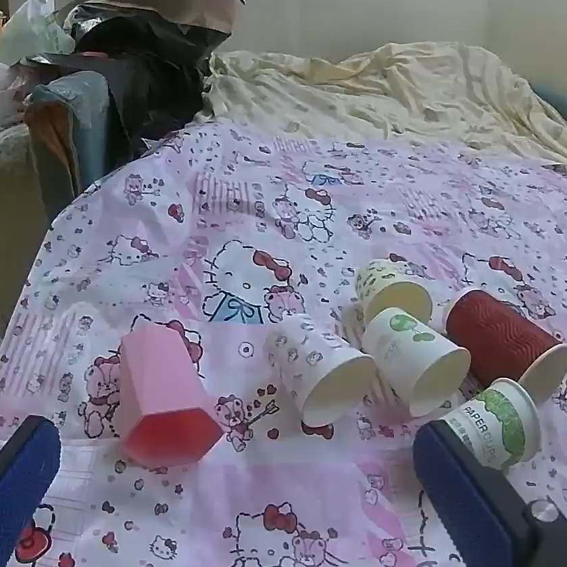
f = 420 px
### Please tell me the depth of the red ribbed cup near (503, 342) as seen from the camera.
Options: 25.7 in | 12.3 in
12.3 in

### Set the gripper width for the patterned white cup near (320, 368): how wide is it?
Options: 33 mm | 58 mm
58 mm

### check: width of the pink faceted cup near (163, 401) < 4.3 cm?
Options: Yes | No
No

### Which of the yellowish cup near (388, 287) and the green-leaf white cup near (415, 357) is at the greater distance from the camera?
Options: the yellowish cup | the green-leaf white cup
the yellowish cup

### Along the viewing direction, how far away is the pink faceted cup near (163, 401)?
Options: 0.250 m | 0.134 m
0.250 m

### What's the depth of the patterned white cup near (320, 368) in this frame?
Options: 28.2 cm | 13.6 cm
28.2 cm

